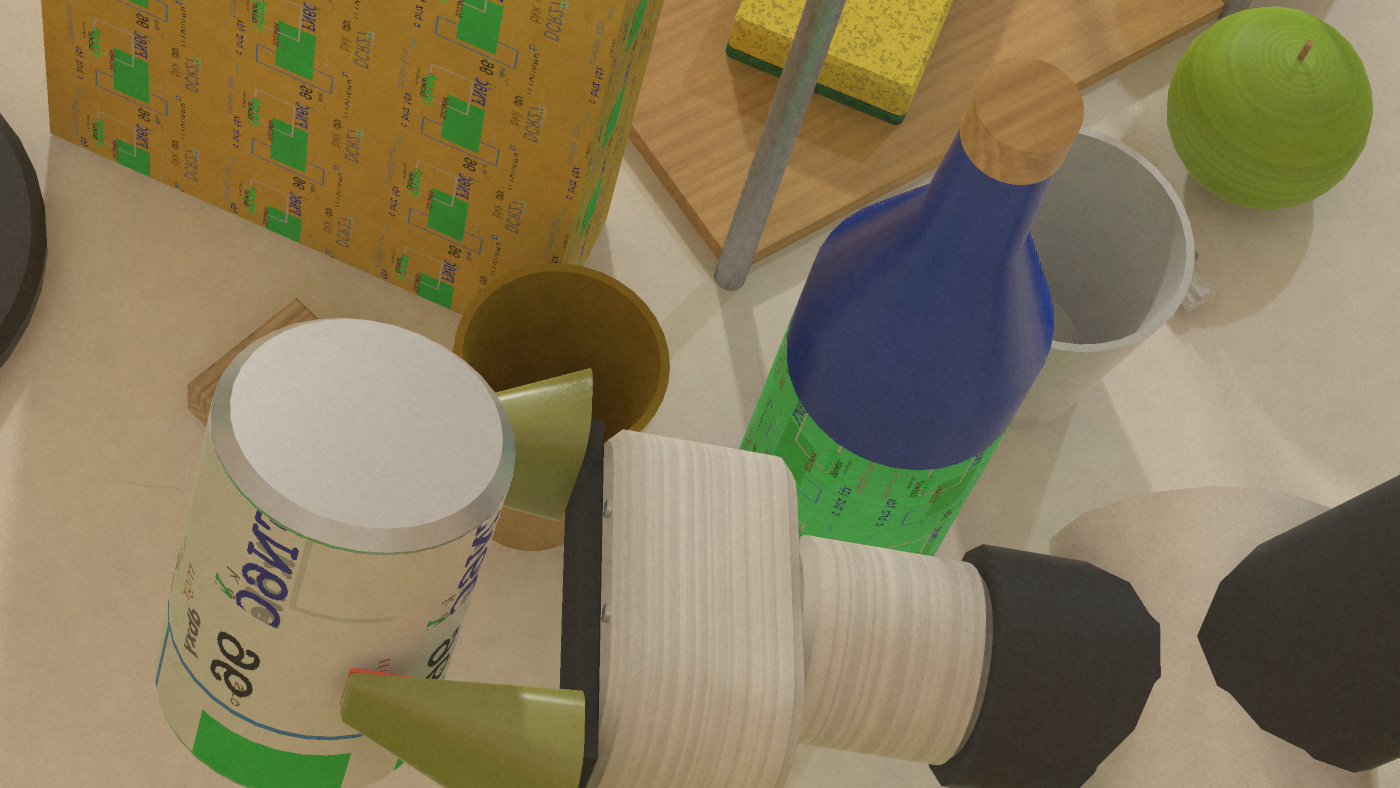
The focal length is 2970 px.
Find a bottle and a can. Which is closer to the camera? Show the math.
Bottle: at (923, 327), depth ≈ 85.6 cm
Can: at (326, 545), depth ≈ 68.7 cm
Depths: 68.7 < 85.6
Closer to the camera: can
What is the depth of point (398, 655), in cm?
72.4
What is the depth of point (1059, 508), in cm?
108.0
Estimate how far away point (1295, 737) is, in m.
0.746
